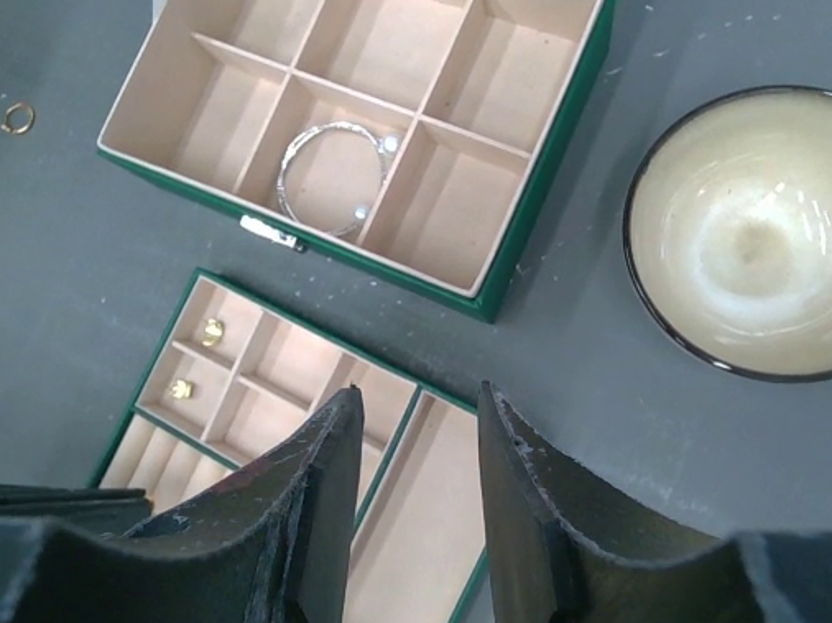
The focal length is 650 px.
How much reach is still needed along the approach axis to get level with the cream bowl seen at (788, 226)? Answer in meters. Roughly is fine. The cream bowl seen at (788, 226) is 0.16 meters ahead.
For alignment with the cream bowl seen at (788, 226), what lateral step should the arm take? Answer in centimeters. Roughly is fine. Around 18 centimeters right.
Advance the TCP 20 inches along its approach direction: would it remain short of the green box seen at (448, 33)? no
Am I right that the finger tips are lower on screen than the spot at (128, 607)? No.
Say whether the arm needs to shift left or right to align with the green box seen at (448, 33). Right for the green box seen at (448, 33).
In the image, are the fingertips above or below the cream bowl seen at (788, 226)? The fingertips appear below the cream bowl seen at (788, 226) in the image.
